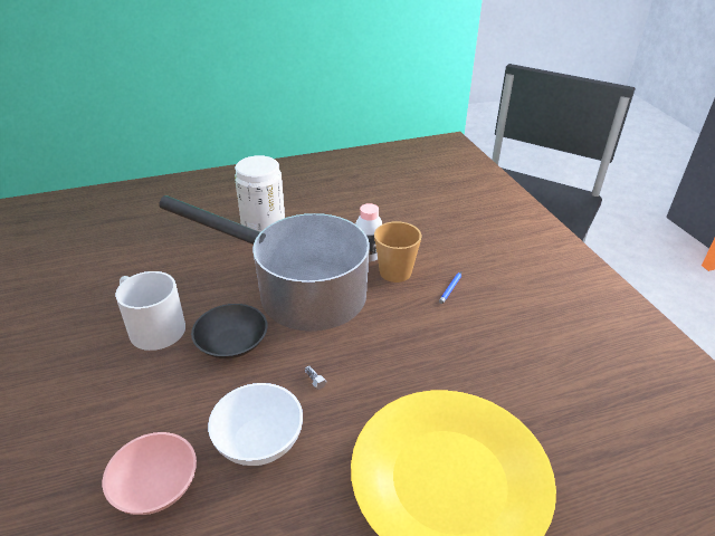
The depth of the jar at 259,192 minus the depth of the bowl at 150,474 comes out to 31 centimetres.
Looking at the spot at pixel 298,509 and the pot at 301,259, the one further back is the pot at 301,259.
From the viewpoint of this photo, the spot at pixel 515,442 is 67 centimetres away.
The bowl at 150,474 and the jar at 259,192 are 48 centimetres apart.
